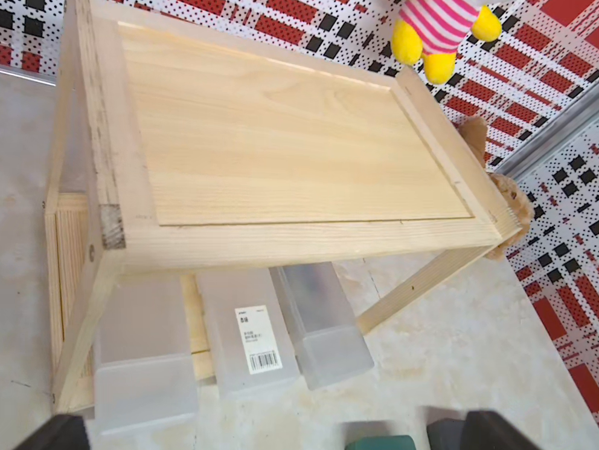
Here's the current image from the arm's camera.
> Check whether the white barcode label at pixel (256, 331) sits less than 10 centimetres away from the jaw tips.
A. Yes
B. No
B.
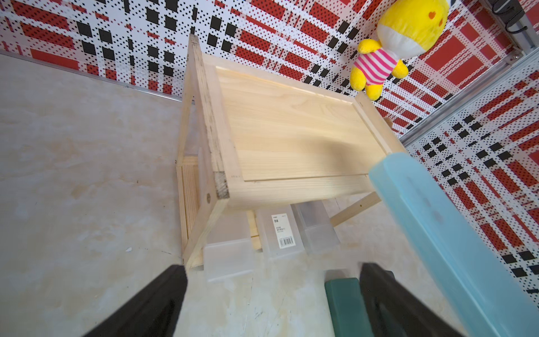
> Check whether the white barcode label at pixel (285, 236) sits less than 43 centimetres away from the jaw tips.
A. Yes
B. No
A.
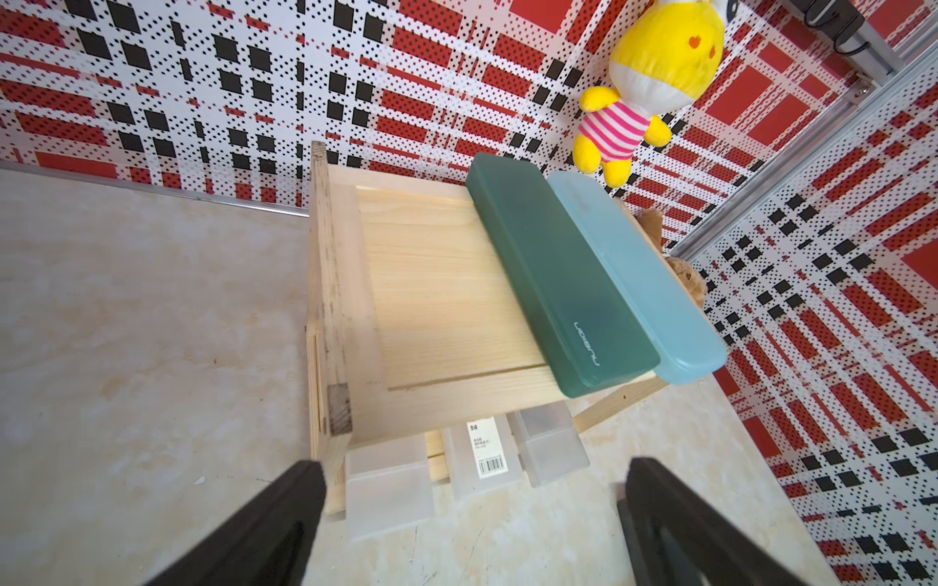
> Check whether the white barcode label at pixel (483, 432) sits less than 56 centimetres away from the jaw tips.
A. Yes
B. No
A.
